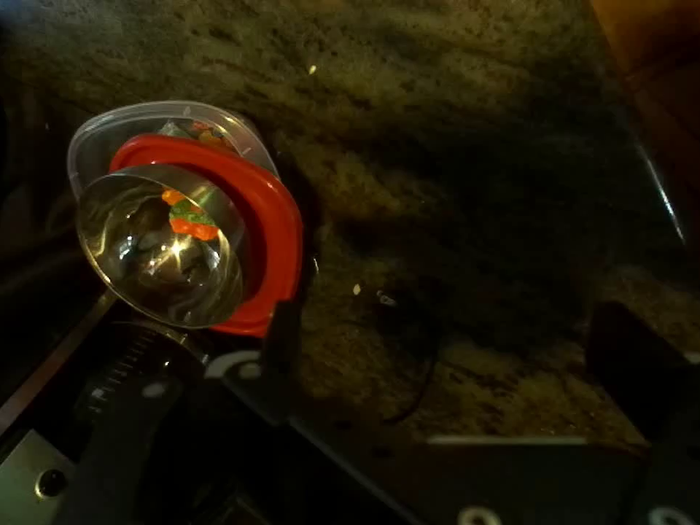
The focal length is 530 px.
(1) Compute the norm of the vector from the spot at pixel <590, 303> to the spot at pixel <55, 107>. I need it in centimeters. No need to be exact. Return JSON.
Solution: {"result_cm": 51}
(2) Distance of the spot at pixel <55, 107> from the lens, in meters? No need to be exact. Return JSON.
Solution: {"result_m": 0.49}
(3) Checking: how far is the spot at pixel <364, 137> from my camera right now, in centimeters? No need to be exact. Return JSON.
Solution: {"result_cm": 43}
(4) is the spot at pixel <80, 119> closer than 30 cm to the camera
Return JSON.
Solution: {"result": false}
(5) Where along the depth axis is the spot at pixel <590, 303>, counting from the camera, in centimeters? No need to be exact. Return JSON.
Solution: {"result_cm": 47}
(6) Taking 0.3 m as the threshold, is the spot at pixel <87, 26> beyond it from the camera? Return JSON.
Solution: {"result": true}
